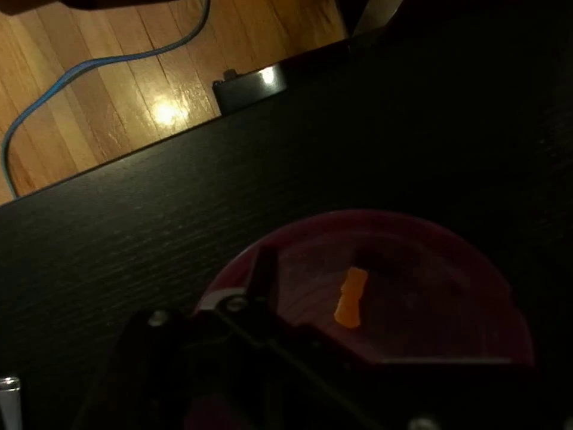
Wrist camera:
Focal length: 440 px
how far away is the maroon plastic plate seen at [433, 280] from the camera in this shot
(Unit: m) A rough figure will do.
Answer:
That's 0.24 m.
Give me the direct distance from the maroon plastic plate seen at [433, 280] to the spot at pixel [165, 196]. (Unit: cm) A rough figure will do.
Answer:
Best guess: 15 cm.
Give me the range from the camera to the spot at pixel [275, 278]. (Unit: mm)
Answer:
Close to 140 mm.
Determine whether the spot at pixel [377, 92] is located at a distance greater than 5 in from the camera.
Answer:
yes
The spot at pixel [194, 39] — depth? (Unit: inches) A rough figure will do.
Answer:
Somewhere near 37 in.
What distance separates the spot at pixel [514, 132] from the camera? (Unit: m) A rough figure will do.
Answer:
Around 0.23 m.
